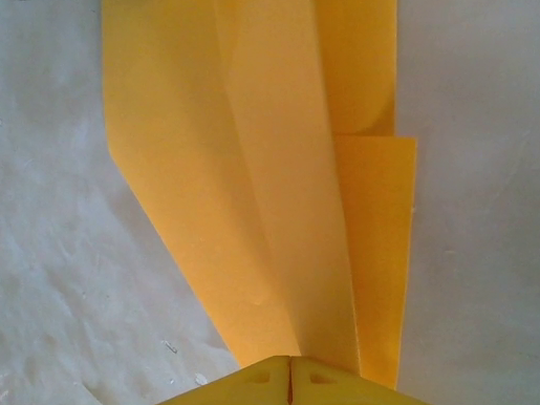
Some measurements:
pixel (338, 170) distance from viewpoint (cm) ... 8.7
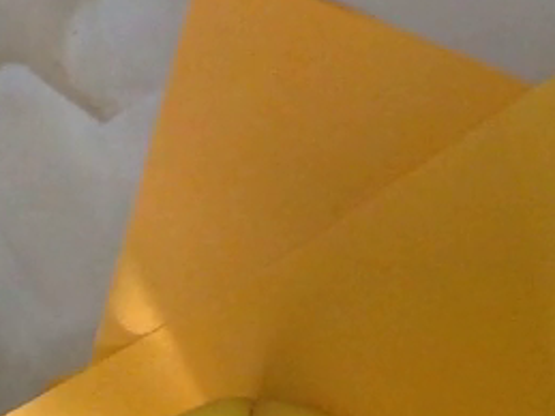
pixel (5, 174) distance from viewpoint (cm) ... 11.5
